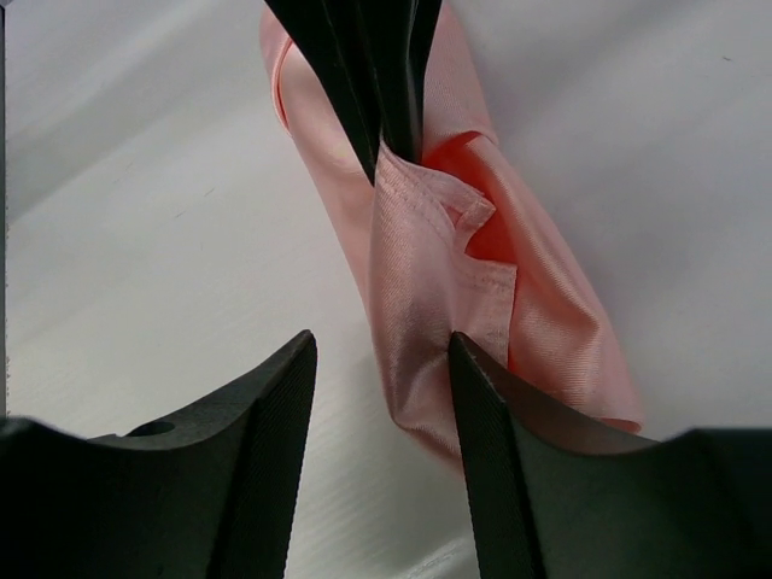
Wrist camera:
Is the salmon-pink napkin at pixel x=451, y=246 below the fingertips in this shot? no
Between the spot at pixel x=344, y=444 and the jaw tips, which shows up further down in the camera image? the spot at pixel x=344, y=444
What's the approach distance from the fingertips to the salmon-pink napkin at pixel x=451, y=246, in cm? approximately 1.7 cm
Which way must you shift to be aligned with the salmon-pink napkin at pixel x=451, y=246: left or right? right
